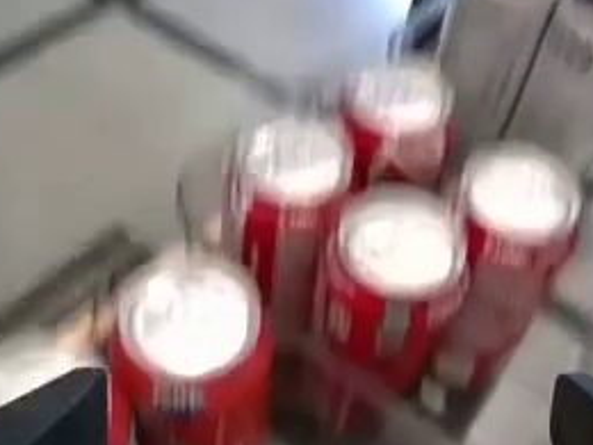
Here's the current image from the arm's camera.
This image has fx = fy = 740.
**Question:** From where this photo was taken, how far away is the spot at (117, 220)? Report lengths in meters. Answer in JSON.
**Answer:** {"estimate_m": 1.57}

**Question:** Checking: how far is the spot at (233, 110) from my camera right now? Report lengths in meters. Answer in JSON.
**Answer:** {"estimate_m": 1.83}

**Question:** I'd like to know the distance between the spot at (233, 110) and the spot at (117, 220). Report lengths in meters. Answer in JSON.
**Answer:** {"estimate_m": 0.43}

**Question:** Work out which of the spot at (167, 211) and the spot at (288, 90) is closer to the camera. Answer in JSON.
**Answer:** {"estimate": "spot at (167, 211)"}

**Question:** Of the spot at (270, 19) and the spot at (236, 236), which has the smaller depth? Answer in JSON.
**Answer:** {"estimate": "spot at (236, 236)"}

**Question:** Estimate how far from the lens the spot at (176, 345) is. Report lengths in meters. Answer in JSON.
**Answer:** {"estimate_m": 0.28}

**Question:** How far apart are the spot at (176, 345) and the spot at (236, 236) in real space, point to point? Report lengths in meters. Answer in JSON.
**Answer:** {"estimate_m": 0.09}

